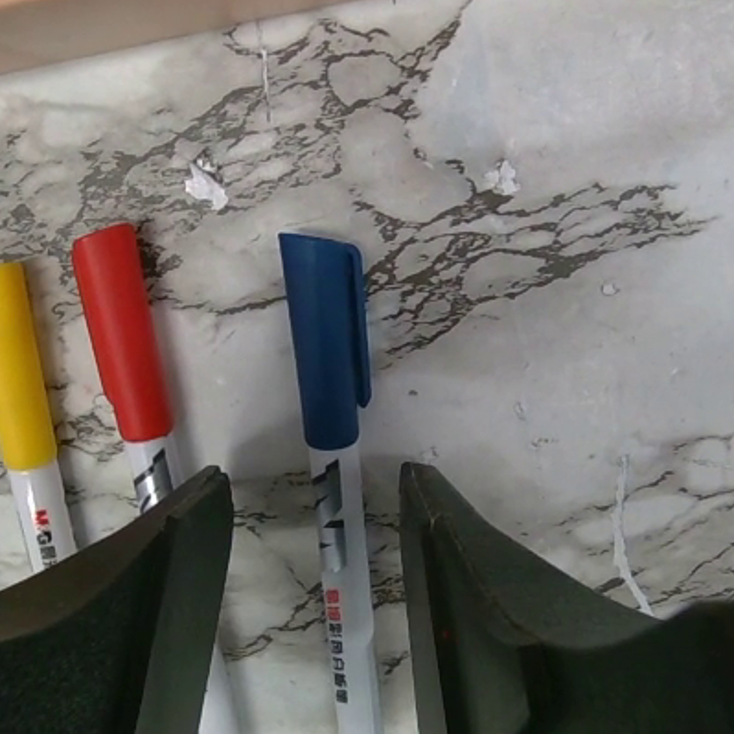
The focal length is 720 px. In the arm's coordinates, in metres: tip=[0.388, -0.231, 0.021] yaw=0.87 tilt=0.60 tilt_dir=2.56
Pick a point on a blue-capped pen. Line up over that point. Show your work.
Blue-capped pen: at (324, 269)
Going straight down, the gripper lands at: (314, 480)
Gap right in the image: about 0.004 m
Gap up in the image: about 0.044 m
Image right, in the arm's axes = (cos(yaw), sin(yaw)) = (cos(0.87), sin(0.87)) = (0.645, 0.764)
Image up, in the arm's axes = (-sin(yaw), cos(yaw)) = (-0.764, 0.645)
Move = gap right * image right + gap up * image up = 0.004 * (0.645, 0.764) + 0.044 * (-0.764, 0.645) = (-0.031, 0.031) m
Goal = tip + move = (0.388, -0.231) + (-0.031, 0.031) = (0.357, -0.200) m
Distance to move = sqrt((-0.031)^2 + 0.031^2) = 0.044 m
Lined up before the move (within 0.02 m)? 0.044 >= 0.02, so no
